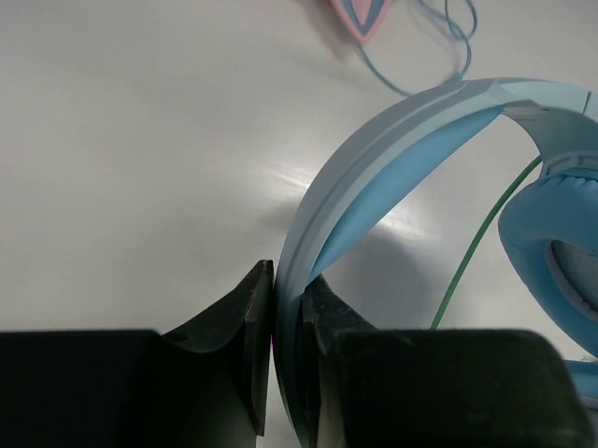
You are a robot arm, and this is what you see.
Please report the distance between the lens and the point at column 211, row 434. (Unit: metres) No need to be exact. 0.06m.
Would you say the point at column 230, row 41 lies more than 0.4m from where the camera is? No.
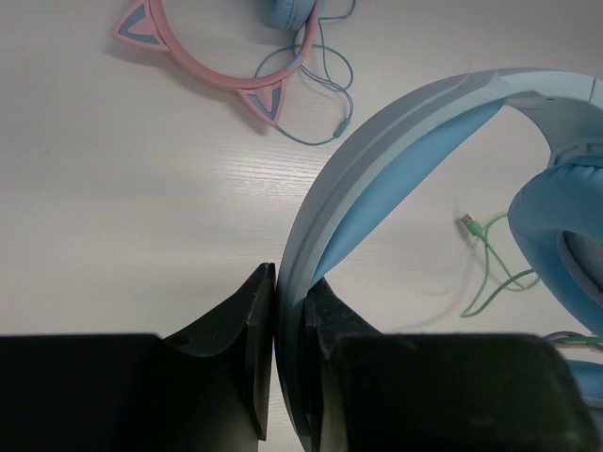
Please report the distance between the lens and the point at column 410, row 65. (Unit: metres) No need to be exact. 0.47m.
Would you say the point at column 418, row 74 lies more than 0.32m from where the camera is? Yes.
